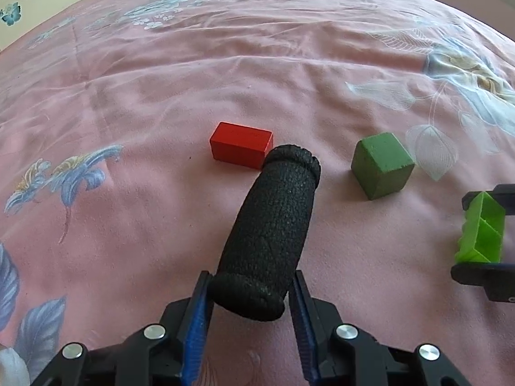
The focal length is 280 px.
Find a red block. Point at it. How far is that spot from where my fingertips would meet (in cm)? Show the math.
Where the fingertips would meet: pixel (252, 283), depth ≈ 13.1 cm
Red block: pixel (233, 143), depth ≈ 17.9 cm
Ahead = object depth - fingertip depth = 17.9 - 13.1 = 4.8 cm
Right of the fingertips ≈ -1.3 cm
Down from the fingertips ≈ -7.9 cm
Straight-line distance = √(ahead² + right² + down²) = √(4.8² + (-1.3)² + (-7.9)²) = 9.3 cm
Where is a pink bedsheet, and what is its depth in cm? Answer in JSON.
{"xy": [69, 201], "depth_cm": 17.3}
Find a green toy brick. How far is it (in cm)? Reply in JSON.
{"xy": [383, 166], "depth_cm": 15.0}
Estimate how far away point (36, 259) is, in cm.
15.3
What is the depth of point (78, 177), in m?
0.185
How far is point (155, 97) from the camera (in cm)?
24.4
